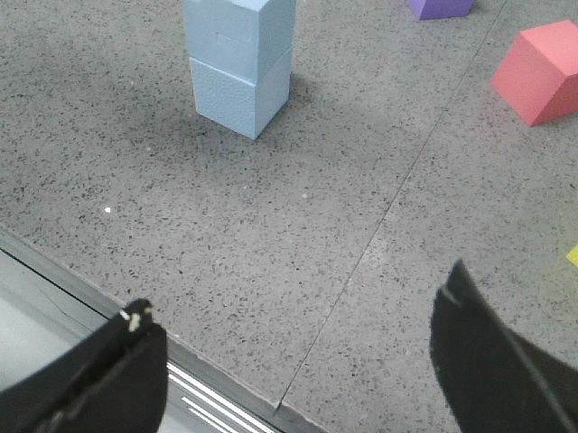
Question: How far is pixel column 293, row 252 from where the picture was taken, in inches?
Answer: About 12.7 in

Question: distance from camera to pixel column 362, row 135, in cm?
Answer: About 39.2 cm

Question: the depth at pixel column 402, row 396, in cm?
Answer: About 27.4 cm

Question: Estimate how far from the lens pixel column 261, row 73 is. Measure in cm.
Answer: About 33.0 cm

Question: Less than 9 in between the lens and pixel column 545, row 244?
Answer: No

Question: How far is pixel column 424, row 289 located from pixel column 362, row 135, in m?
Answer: About 0.146 m

